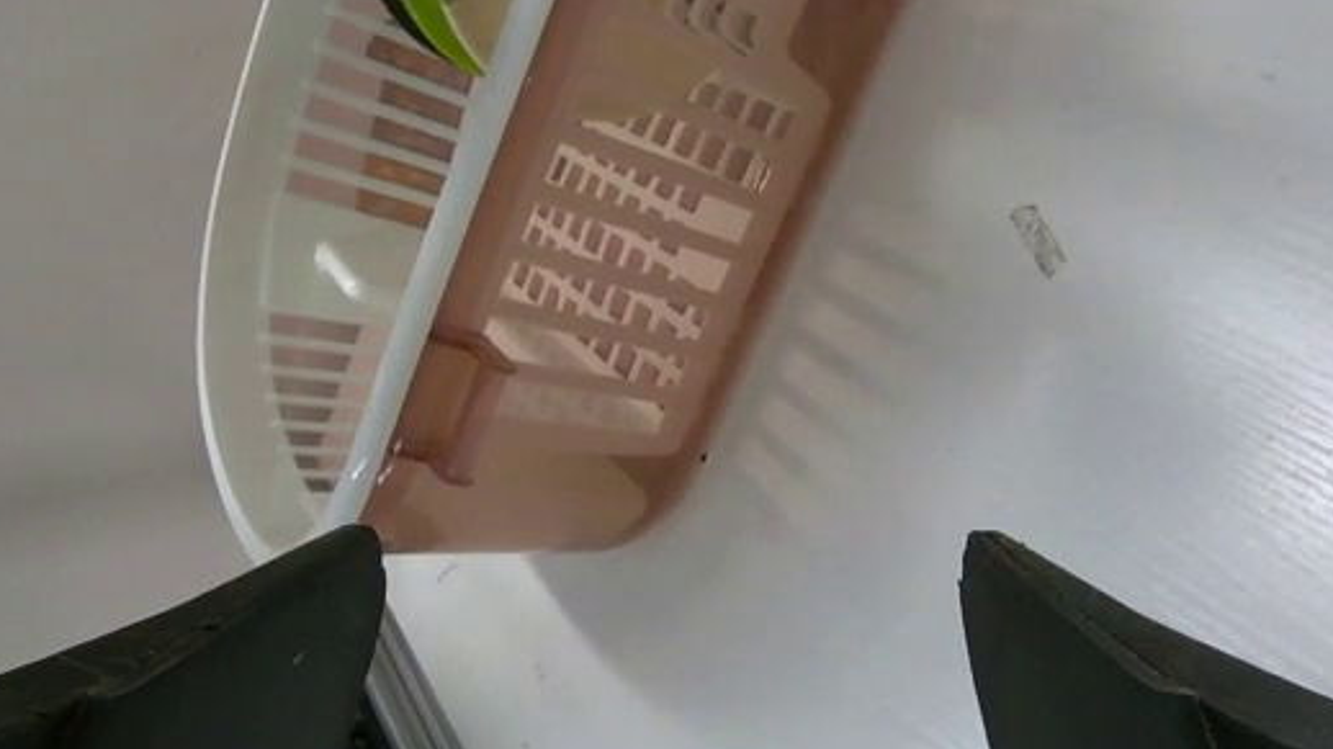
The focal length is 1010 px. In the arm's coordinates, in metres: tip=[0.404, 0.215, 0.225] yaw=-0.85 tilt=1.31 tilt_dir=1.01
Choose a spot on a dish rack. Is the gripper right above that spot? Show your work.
Dish rack: at (482, 299)
Spot straight below the gripper: (1239, 641)
Gap right in the picture ≈ -0.170 m
Gap up in the picture ≈ 0.116 m
Picture right, in the arm's axes = (cos(yaw), sin(yaw)) = (cos(-0.85), sin(-0.85)) = (0.660, -0.751)
Picture up, in the arm's axes = (-sin(yaw), cos(yaw)) = (0.751, 0.660)
Move = gap right · picture right + gap up · picture up = -0.170 · (0.660, -0.751) + 0.116 · (0.751, 0.660) = (-0.025, 0.204) m
Goal = tip + move = (0.404, 0.215) + (-0.025, 0.204) = (0.379, 0.419) m
Distance to move = √((-0.025)² + 0.204²) = 0.206 m
Lined up (within 0.02 m)? 0.206 ≥ 0.02, so no
